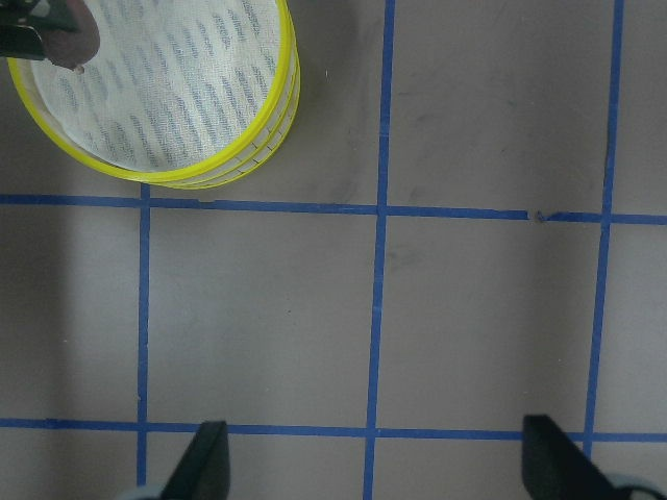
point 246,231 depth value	50 cm
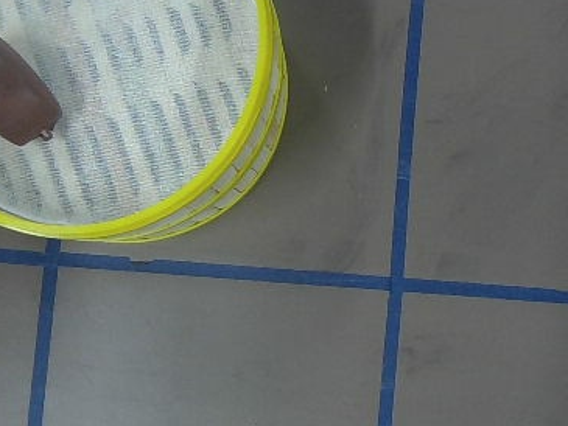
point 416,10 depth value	52 cm
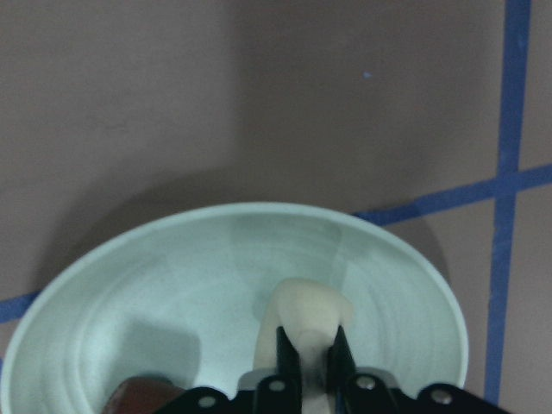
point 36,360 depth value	16 cm
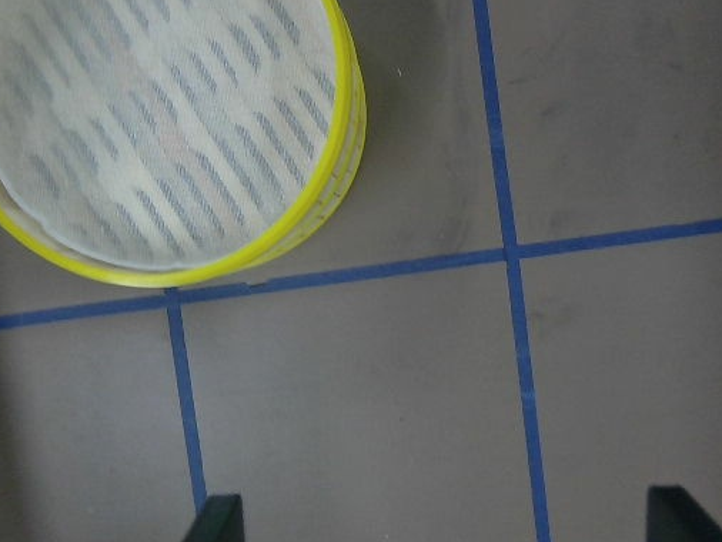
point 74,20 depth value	38 cm
